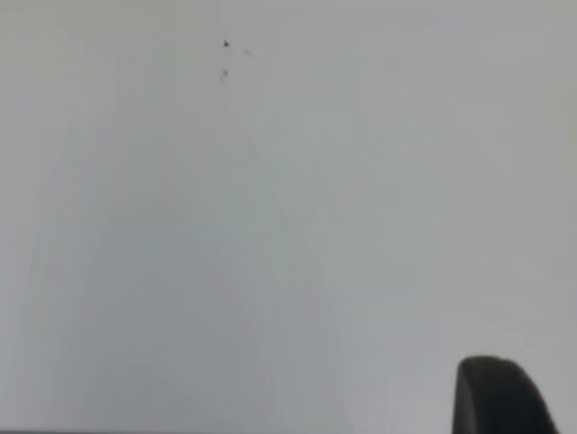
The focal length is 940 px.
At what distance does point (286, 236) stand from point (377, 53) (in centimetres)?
13.0

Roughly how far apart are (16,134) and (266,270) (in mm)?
162

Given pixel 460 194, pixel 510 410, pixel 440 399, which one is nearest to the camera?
pixel 510 410

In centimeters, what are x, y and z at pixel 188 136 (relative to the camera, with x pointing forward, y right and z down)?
(52.9, -5.6, -4.6)

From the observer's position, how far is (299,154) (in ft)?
1.729

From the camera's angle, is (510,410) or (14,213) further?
(14,213)

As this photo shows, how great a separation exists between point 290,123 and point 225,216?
0.068 meters

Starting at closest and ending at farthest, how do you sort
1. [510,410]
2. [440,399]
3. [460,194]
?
[510,410] < [440,399] < [460,194]

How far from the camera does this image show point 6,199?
0.509m

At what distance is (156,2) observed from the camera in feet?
1.860

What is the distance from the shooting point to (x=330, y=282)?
0.496 meters

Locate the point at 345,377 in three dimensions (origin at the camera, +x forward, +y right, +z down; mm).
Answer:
(474, 29, 81)

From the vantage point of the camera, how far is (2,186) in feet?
1.680

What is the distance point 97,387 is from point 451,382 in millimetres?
177

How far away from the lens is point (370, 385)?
1.553 ft

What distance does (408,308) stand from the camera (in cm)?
49.1

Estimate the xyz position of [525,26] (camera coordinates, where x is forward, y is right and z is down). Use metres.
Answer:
(0.568, 0.141, -0.114)

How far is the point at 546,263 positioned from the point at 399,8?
7.05 inches

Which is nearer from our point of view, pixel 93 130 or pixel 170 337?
pixel 170 337

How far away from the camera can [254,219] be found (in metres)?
0.509

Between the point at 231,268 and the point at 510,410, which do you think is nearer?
the point at 510,410

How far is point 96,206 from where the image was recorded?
509 mm

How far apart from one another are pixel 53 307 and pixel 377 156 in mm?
195
